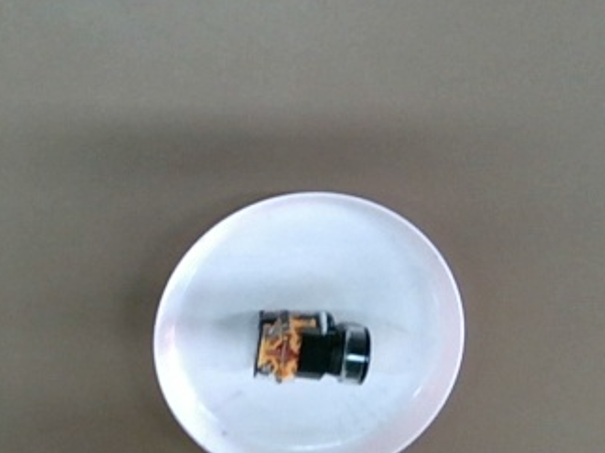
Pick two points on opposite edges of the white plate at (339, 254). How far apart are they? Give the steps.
True span ≈ 18.6 cm
Opposite edges: (155, 338), (463, 338)
Span in the image = 463 − 155 = 308 px
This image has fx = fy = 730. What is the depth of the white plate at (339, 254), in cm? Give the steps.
Depth = focal length × true span ÷ span in the image = 730 × 18.6 ÷ 308 = 44.1 cm
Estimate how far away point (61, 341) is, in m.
0.445
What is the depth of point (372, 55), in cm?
40.9
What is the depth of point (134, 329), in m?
0.446
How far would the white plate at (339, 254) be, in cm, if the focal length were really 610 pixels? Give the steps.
Depth = focal length × true span ÷ span in the image = 610 × 18.6 ÷ 308 = 36.8 cm
